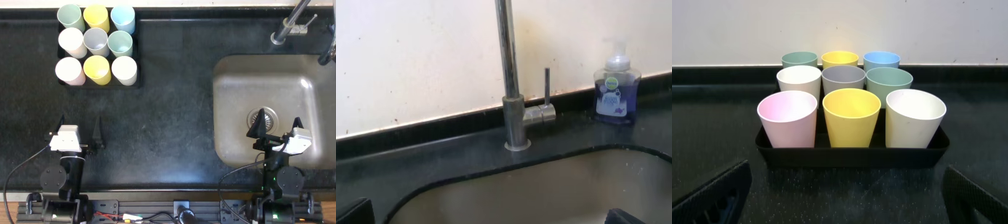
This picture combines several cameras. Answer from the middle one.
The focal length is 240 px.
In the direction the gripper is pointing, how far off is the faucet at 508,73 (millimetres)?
299
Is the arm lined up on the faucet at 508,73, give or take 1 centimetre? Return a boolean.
False
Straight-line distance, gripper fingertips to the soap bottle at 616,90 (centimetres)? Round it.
42
